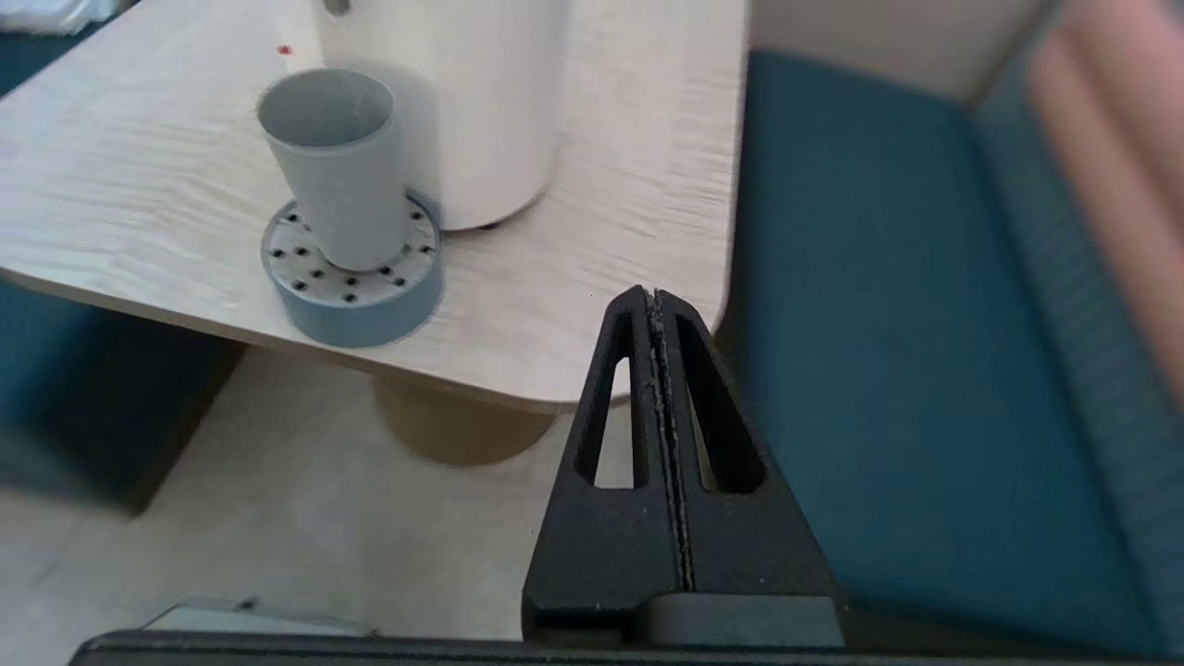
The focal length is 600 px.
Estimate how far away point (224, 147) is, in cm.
52.6
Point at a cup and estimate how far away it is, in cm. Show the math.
Location: (326, 107)
Edge pixels: (291, 190), (401, 141)
Size in the image = sqrt((401 - 291)**2 + (190 - 141)**2) = 120 px
Real size ~ 7.0 cm
Distance = focal length * real size / size in the image = 600 * 7.0 / 120 = 35.0 cm
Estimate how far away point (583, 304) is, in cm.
48.6
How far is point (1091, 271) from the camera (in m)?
0.911
